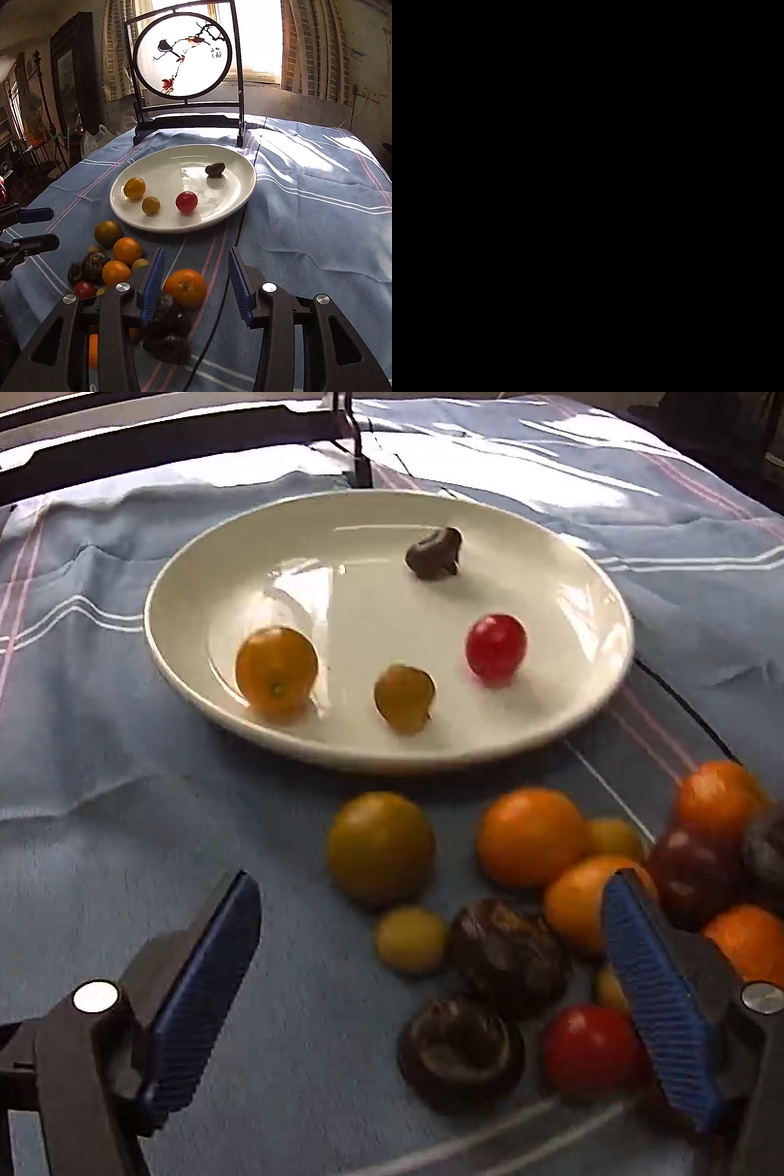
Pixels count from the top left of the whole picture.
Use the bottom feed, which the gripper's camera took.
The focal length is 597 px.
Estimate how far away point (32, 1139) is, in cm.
12.2
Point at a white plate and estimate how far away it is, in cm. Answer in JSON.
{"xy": [563, 724], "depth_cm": 23.6}
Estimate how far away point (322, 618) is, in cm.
32.5
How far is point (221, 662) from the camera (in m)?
0.28
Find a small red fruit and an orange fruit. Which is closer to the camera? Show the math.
Small red fruit: at (495, 648), depth: about 28.3 cm
Orange fruit: at (277, 672), depth: about 24.6 cm
Compare the depths: 24.6 < 28.3
Answer: orange fruit
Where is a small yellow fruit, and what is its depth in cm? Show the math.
Location: (405, 696)
Opposite edges: (394, 732), (411, 666)
Apparent size = sqrt((411 - 394)^2 + (732 - 666)^2) = 68 px
Physical size: about 2.9 cm
Depth = focal length * physical size / apparent size = 597 * 2.9 / 68 = 25.5 cm
